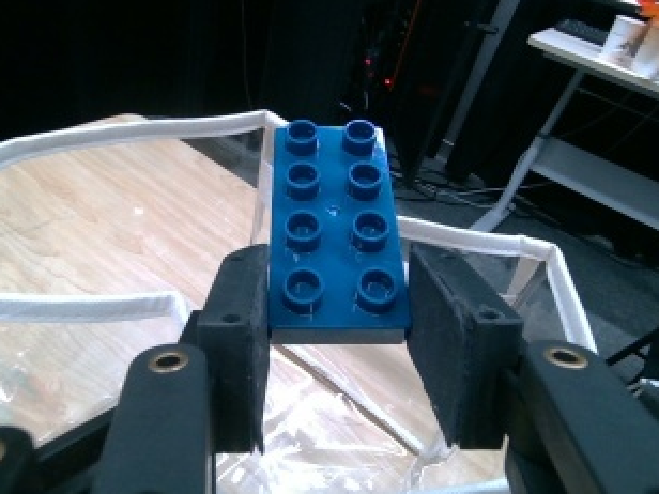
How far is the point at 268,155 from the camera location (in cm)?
28.0

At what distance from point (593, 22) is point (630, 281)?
0.954 metres

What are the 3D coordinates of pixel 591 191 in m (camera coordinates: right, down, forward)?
(0.957, -0.204, 1.760)

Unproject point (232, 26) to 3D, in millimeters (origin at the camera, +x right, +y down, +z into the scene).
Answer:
(-311, -701, 1459)

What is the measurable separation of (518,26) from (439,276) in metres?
1.965

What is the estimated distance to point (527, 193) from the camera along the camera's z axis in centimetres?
203.9

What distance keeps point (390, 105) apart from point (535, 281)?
1916 mm

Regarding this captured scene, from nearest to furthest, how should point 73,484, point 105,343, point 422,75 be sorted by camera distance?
point 73,484
point 105,343
point 422,75

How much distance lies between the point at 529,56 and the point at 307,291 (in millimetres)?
1950

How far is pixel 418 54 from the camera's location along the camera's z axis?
74.95 inches

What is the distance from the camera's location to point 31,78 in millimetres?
1258

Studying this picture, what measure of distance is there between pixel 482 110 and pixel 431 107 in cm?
40.2

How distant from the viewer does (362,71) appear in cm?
192.8

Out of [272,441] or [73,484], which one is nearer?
[73,484]

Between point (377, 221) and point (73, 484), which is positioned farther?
point (377, 221)

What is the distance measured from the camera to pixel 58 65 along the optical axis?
4.266ft

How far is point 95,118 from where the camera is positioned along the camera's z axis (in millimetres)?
1489

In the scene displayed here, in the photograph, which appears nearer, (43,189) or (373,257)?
(373,257)

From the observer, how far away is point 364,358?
1.350 ft

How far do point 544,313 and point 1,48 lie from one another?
144.9cm

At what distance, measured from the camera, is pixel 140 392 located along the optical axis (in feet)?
0.196

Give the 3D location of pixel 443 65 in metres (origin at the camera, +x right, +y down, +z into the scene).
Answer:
(0.385, -0.617, 1.602)

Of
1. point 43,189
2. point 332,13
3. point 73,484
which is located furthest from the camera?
point 332,13
